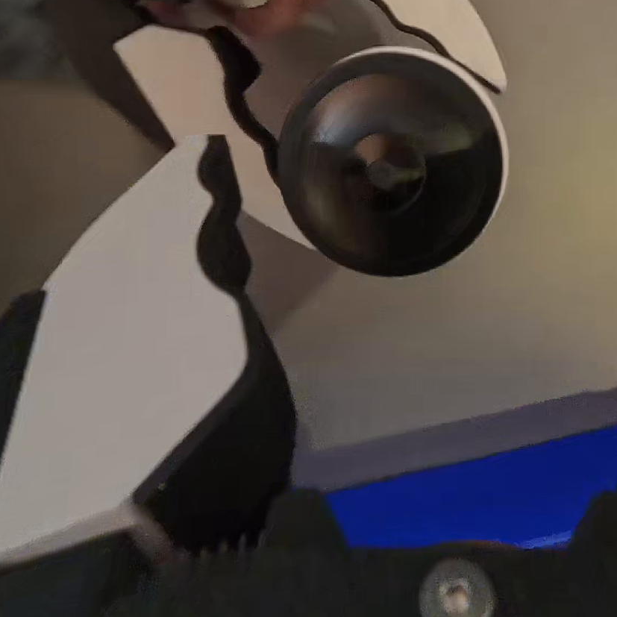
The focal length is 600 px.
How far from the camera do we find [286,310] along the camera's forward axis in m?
0.409

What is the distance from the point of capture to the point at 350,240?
0.562 feet

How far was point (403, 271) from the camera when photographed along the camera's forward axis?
0.174 m

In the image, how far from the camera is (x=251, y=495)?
0.269 ft

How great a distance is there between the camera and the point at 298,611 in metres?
0.056

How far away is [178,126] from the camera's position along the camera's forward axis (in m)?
0.201
